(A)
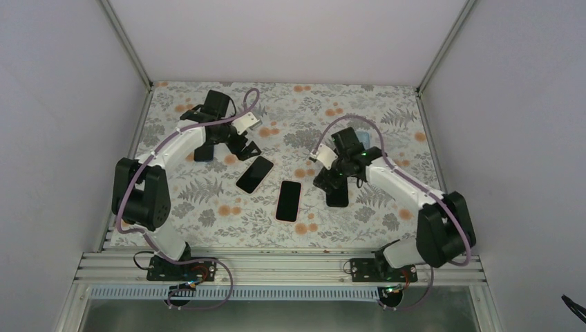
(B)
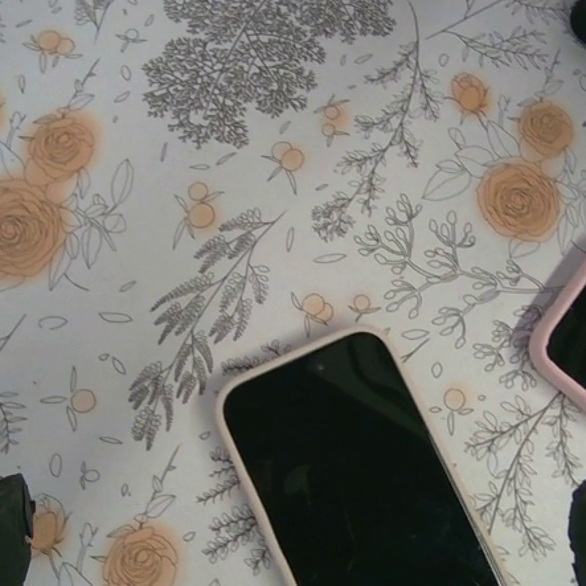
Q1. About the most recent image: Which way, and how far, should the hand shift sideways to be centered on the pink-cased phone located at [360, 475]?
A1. 2.4 centimeters right

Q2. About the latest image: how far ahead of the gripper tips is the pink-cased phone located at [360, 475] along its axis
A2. about 9.6 centimeters

